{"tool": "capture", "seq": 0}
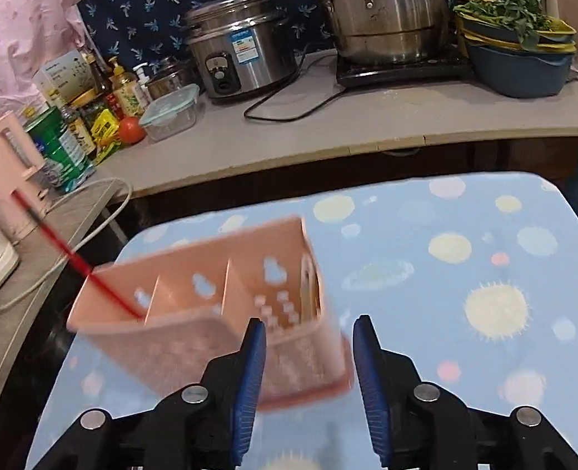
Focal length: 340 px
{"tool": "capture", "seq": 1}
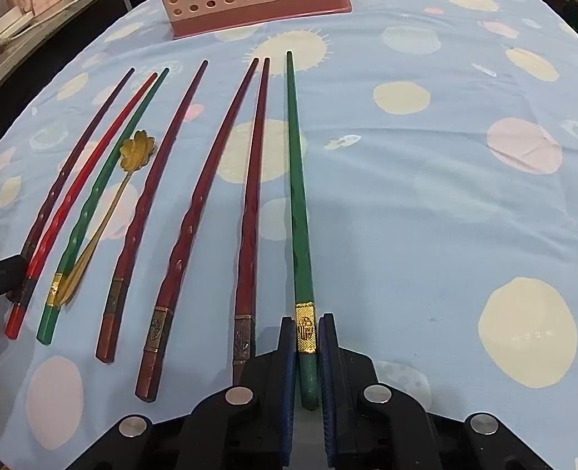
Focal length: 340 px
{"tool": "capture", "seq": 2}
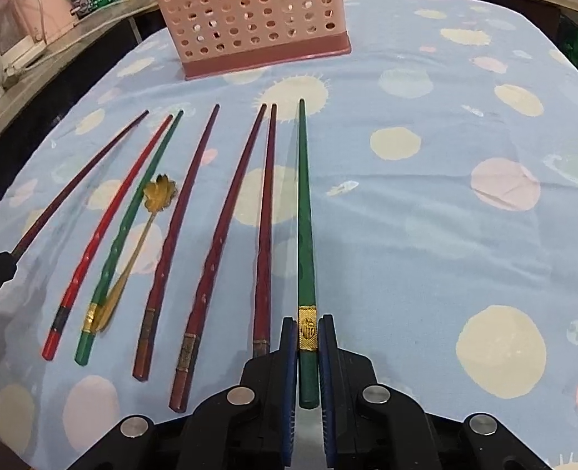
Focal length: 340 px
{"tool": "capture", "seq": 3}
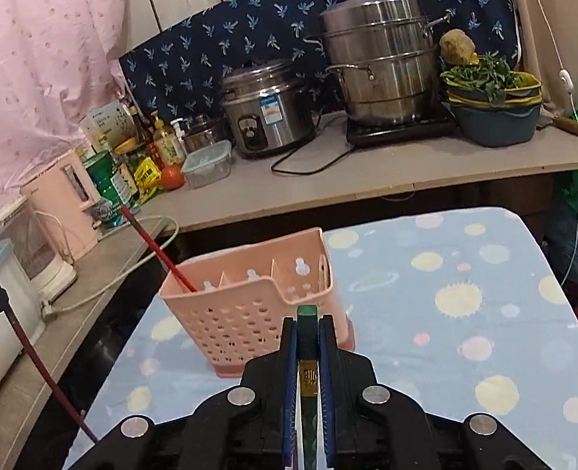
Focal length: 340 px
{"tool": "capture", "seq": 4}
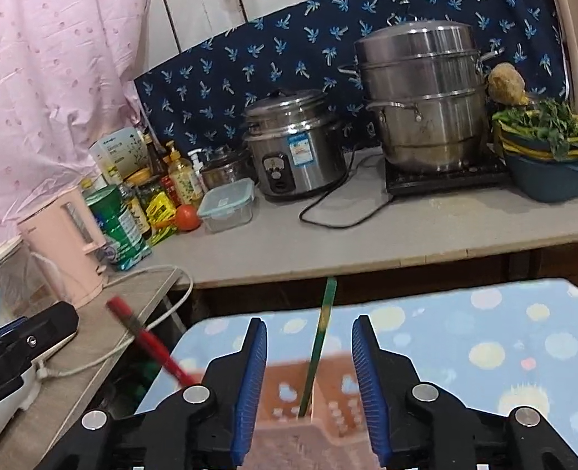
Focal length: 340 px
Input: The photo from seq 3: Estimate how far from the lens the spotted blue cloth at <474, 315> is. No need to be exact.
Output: 14 inches
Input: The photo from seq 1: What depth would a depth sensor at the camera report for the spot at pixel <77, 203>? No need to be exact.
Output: 8 inches
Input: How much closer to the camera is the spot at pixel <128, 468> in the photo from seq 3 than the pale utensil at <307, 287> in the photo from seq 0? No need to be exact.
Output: 8 inches
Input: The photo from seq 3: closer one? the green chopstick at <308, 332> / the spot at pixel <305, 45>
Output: the green chopstick at <308, 332>
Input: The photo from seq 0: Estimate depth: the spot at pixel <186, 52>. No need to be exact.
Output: 40 inches
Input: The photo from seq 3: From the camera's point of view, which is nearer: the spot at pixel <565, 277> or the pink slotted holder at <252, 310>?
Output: the pink slotted holder at <252, 310>
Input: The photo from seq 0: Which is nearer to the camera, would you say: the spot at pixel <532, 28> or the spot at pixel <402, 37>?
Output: the spot at pixel <532, 28>
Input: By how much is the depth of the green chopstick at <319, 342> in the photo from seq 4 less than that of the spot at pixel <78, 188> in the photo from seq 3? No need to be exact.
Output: 20 inches
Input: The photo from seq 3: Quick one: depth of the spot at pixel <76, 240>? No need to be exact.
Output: 30 inches
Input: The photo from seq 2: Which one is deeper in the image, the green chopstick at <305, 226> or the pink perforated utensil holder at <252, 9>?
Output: the pink perforated utensil holder
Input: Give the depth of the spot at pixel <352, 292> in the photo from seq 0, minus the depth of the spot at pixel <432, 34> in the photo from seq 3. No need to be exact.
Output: -17 inches
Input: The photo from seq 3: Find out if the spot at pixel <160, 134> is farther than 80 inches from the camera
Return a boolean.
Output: false
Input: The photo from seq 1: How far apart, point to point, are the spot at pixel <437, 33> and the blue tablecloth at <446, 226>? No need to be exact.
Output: 8 inches
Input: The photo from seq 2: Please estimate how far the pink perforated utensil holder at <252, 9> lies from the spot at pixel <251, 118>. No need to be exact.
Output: 5 inches
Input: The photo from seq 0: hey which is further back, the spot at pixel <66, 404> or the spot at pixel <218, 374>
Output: the spot at pixel <66, 404>
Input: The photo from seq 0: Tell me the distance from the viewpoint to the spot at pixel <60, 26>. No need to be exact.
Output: 32 inches
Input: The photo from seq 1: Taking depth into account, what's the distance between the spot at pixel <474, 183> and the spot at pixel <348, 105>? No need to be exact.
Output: 3 inches
